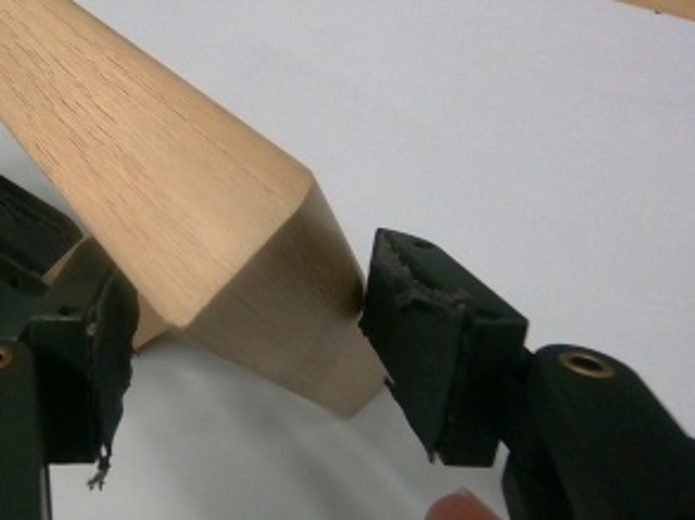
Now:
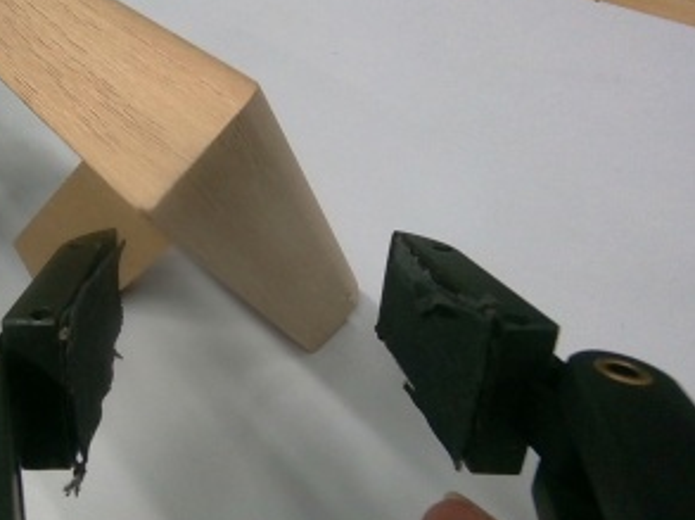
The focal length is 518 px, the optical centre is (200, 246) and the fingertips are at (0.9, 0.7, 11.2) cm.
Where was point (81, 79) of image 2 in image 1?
[108, 153]
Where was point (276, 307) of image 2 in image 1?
[313, 386]
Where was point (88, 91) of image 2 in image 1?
[115, 169]
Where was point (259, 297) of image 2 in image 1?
[295, 383]
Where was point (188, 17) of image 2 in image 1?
[215, 31]
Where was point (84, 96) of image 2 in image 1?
[110, 174]
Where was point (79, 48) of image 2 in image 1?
[106, 115]
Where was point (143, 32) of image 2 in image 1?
[179, 102]
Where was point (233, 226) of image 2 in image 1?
[274, 326]
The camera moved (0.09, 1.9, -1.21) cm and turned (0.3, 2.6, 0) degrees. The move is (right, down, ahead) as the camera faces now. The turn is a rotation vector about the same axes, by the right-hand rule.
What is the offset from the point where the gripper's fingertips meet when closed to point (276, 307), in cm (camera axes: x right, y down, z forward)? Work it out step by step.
Same point in image 1: (313, 386)
Lens distortion: small
Corrected for the turn = (313, 386) rotated by (-0.3, -2.6, 0) degrees = (289, 388)
Parallax in y = 388 - 307 = 81 px
Pixels from centre = 388 - 246 = 142 px
Depth = (focal length * move down - pixels from centre * move ahead) / parallax = (518 * 1.9 - 142 * (-1.21)) / 81 = (984.2 - (-171.82)) / 81 = 1156.02 / 81 = 14.3 cm
Right of the camera = (x - centre x) * depth / focal length = (276 - 200) * 14.3 / 518 = 2.1 cm
Down from the camera = (y - centre y) * depth / focal length = (307 - 246) * 14.3 / 518 = 1.7 cm
Offset = (right, down, depth) - fingertips = (2.1, 1.7, 14.3) - (0.9, 0.7, 11.2) = (1.2, 1.0, 3.1) cm
If I closed now, would that point be between the fingertips? no
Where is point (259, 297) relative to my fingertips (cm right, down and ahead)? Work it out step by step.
Same point in image 1: (295, 383)
Lens distortion: small
Corrected for the turn = (295, 383) rotated by (-0.3, -2.6, 0) degrees = (271, 385)
Parallax in y = 385 - 297 = 88 px
Pixels from centre = 385 - 246 = 139 px
Depth = (focal length * move down - pixels from centre * move ahead) / parallax = (518 * 1.9 - 139 * (-1.21)) / 88 = (984.2 - (-168.19)) / 88 = 1152.39 / 88 = 13.1 cm
Right of the camera = (x - centre x) * depth / focal length = (259 - 200) * 13.1 / 518 = 1.5 cm
Down from the camera = (y - centre y) * depth / focal length = (297 - 246) * 13.1 / 518 = 1.3 cm
Offset = (right, down, depth) - fingertips = (1.5, 1.3, 13.1) - (0.9, 0.7, 11.2) = (0.6, 0.6, 1.9) cm
If I closed now, would that point be between the fingertips? no
